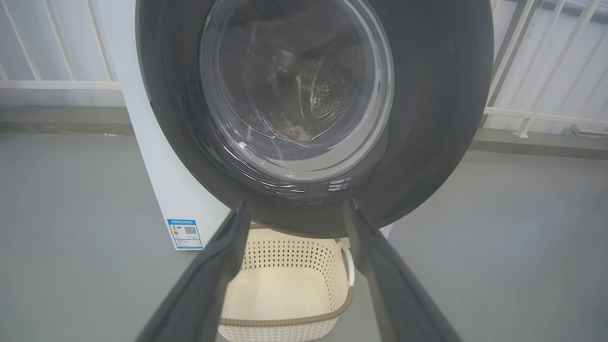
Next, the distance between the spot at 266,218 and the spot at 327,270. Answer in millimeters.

234 mm

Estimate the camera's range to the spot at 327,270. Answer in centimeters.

55.0 cm

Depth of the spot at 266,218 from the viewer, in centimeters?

42.5 cm

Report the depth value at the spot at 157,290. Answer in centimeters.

51.8 cm

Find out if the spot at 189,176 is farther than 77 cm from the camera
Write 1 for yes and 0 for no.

0

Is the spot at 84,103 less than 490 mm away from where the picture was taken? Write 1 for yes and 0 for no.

0

